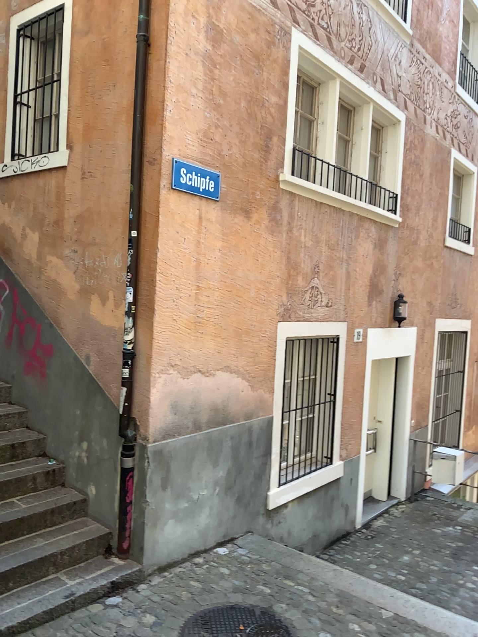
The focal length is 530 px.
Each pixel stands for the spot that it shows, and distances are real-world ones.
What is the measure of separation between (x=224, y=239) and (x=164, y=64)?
1.32 m

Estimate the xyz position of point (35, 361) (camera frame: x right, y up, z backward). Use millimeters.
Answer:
(-1797, -387, -4645)

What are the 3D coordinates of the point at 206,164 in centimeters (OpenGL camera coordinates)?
(-25, 116, -403)

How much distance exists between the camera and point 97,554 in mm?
3781

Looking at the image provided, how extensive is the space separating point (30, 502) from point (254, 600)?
1717 millimetres

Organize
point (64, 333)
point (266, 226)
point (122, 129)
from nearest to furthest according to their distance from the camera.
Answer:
point (122, 129) < point (64, 333) < point (266, 226)

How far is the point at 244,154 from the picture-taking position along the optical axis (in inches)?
172

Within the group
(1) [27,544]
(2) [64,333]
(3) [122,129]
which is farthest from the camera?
(2) [64,333]

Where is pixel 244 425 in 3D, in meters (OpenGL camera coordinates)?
(0.03, -0.95, -4.64)

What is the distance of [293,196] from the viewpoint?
16.3 ft

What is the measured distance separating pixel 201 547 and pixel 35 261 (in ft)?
9.22

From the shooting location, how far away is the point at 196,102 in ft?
12.8

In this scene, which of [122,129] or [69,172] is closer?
[122,129]

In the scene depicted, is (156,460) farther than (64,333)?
No

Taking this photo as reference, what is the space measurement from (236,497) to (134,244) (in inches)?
92.9

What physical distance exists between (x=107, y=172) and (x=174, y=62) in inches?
36.9

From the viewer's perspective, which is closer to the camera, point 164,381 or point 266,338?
point 164,381

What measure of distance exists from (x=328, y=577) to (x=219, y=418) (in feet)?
4.74

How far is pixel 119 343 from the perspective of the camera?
12.9 feet

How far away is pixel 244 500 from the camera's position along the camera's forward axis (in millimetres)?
4703

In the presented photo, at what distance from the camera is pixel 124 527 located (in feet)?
12.5

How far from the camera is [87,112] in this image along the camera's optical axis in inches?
167

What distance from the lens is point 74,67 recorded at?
14.3 ft
